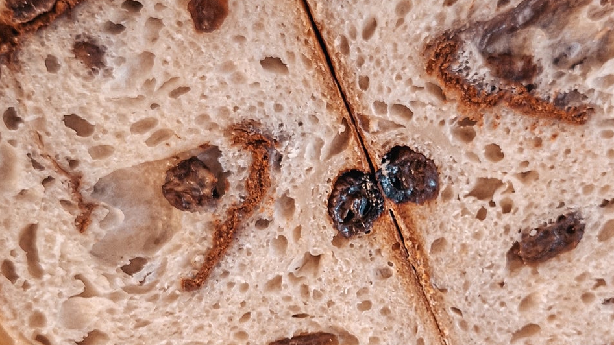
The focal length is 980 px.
What is the longest measurement of the raisin @ 548,240, in centimeters? 1.9
i need the depth for the raisin @ 548,240
Report lengths in centimeters. 21.5
